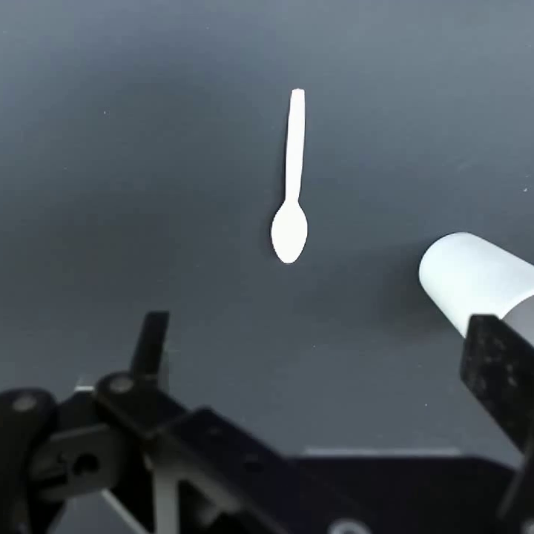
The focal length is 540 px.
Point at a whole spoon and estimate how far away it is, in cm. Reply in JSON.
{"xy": [292, 177], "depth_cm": 46.3}
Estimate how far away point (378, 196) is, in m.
0.486
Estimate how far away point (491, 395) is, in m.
0.146
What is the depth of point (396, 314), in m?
0.542
